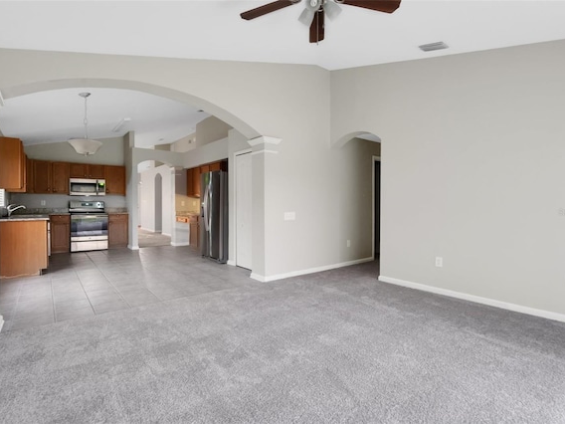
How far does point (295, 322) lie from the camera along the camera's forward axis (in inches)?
122

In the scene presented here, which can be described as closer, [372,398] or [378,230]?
[372,398]

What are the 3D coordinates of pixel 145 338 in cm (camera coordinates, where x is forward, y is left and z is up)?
(271, 119, -111)

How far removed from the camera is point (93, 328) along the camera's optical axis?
292 centimetres

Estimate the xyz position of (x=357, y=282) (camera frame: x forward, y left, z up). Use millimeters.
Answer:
(4624, -1096, -1026)

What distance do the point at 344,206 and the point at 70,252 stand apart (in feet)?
21.4

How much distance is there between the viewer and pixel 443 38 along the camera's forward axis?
11.6ft

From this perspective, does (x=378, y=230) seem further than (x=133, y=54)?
Yes

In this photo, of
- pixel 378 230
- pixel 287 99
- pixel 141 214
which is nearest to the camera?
pixel 287 99

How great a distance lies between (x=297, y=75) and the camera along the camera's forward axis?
4897 millimetres

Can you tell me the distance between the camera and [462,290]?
3.94 metres

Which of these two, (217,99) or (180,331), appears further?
(217,99)

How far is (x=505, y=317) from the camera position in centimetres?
333

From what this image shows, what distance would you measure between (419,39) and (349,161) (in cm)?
236

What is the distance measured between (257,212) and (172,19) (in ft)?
8.81

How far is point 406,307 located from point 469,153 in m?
1.98

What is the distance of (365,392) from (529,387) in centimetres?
107

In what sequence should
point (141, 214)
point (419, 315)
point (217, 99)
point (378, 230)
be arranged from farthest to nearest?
point (141, 214) > point (378, 230) > point (217, 99) > point (419, 315)

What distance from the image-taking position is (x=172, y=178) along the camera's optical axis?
8.86m

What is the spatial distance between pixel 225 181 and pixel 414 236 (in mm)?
3476

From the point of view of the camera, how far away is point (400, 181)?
4.50 meters

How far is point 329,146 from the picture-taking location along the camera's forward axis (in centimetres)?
534

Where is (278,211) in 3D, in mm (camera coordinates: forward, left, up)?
(4738, 70, 8)
